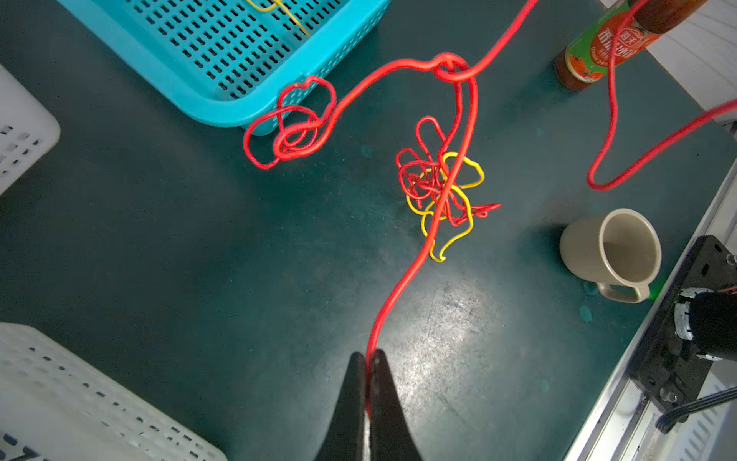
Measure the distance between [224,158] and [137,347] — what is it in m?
0.16

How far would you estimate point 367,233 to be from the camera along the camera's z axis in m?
0.25

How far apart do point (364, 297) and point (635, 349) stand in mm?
300

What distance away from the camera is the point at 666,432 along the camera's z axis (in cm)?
23.8

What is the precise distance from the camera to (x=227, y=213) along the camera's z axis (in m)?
0.24

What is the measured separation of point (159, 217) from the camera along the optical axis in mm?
227

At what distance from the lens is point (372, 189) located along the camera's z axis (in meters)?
0.26

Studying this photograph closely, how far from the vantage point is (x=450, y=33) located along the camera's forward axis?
1.002ft

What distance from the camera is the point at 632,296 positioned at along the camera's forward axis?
0.807 ft

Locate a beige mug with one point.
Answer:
(610, 247)

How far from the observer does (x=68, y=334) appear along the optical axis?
0.666 ft

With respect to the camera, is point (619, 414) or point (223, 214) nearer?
point (223, 214)

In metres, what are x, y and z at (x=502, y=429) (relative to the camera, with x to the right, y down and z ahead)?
(0.131, 0.184, 0.244)

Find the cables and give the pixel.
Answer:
(438, 187)

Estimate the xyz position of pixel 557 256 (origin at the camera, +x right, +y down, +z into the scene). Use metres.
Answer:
(0.211, 0.036, 0.281)

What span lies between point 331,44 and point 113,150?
0.22 m

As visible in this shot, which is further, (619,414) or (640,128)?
(640,128)

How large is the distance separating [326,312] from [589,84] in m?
0.39

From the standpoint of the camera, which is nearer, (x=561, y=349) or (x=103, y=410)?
(x=103, y=410)
